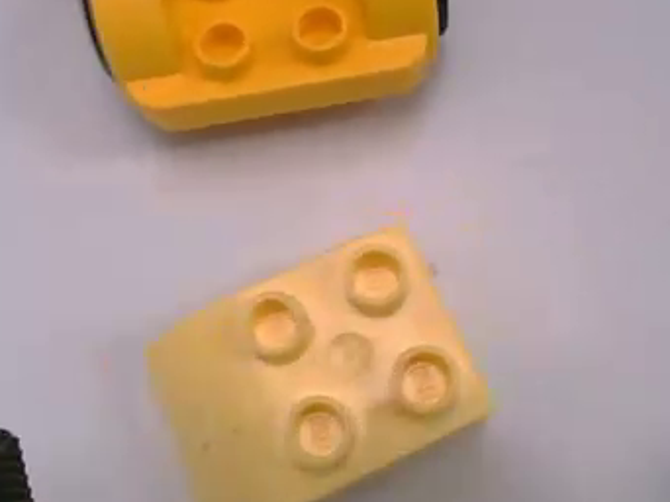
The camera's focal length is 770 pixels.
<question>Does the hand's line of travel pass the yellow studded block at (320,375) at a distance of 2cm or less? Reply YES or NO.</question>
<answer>YES.</answer>
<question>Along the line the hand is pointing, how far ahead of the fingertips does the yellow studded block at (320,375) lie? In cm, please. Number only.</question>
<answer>1.9</answer>
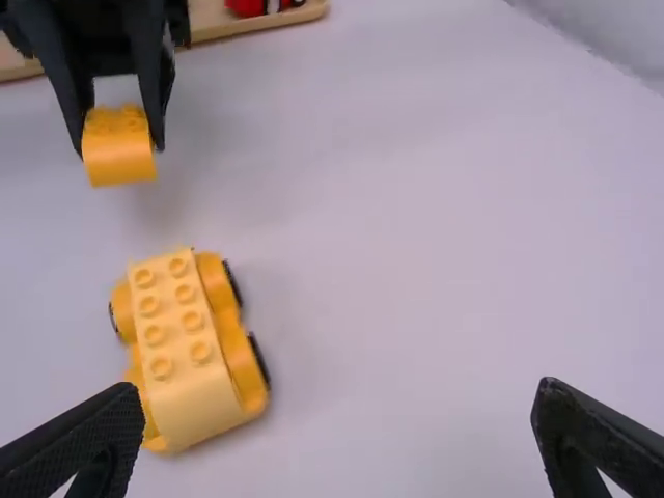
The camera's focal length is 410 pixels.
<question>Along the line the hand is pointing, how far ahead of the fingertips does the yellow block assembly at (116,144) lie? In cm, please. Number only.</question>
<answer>13.5</answer>
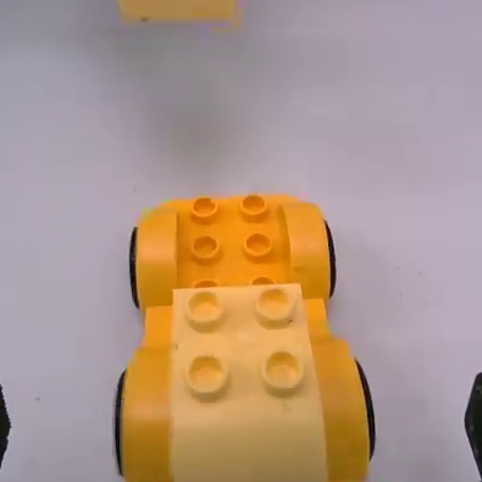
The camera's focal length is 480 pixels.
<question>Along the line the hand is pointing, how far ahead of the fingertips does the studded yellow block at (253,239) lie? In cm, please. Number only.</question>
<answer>6.0</answer>
